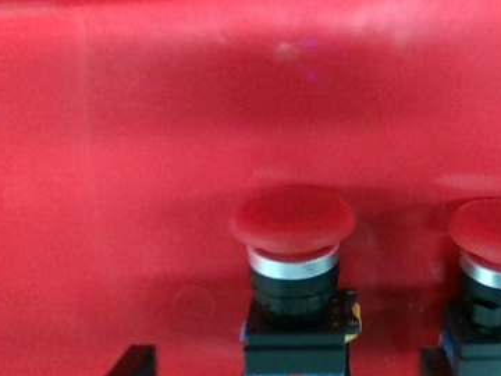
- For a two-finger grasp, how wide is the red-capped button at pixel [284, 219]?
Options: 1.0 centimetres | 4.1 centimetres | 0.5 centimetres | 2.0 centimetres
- 4.1 centimetres
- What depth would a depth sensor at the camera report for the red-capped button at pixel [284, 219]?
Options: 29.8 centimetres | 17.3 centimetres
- 17.3 centimetres
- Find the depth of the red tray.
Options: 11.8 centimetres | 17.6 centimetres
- 17.6 centimetres
